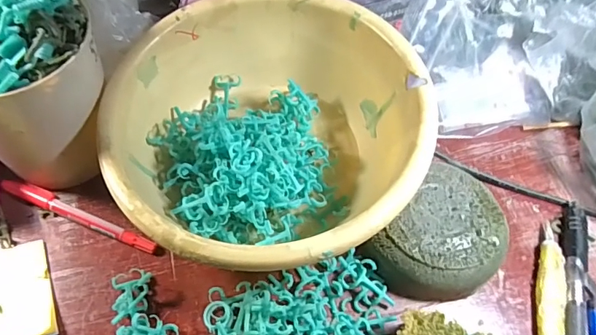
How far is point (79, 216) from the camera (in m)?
0.346
